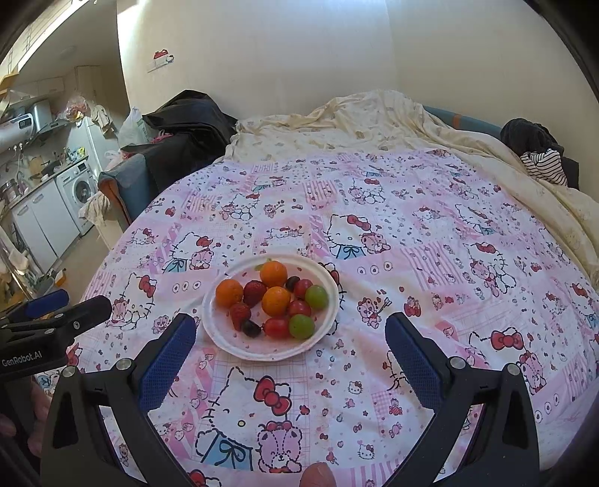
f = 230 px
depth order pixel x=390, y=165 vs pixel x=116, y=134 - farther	Pixel x=116, y=134
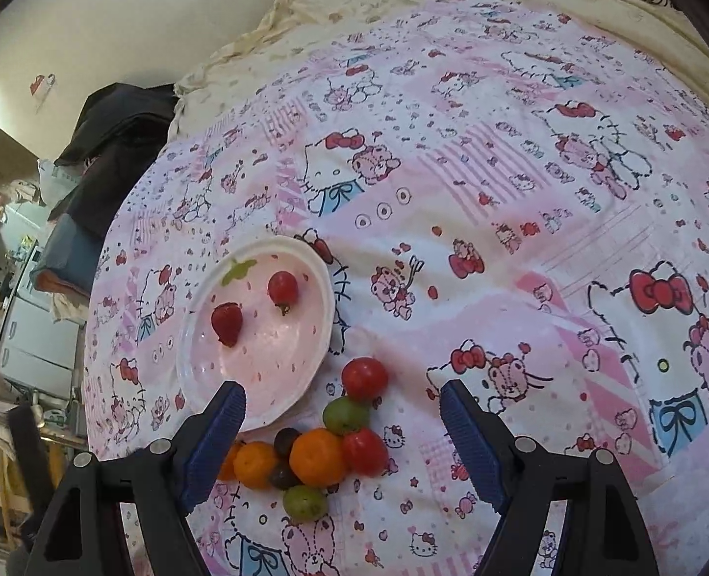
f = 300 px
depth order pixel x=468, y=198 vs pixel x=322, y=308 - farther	Pixel x=322, y=308
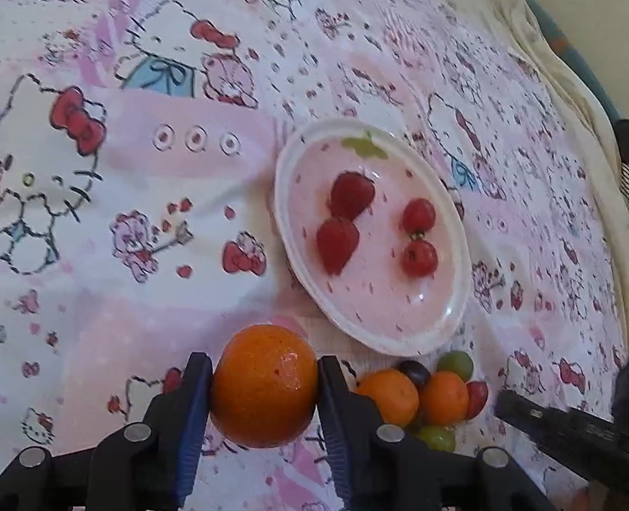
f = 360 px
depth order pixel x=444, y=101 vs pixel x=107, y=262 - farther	Pixel x=444, y=101
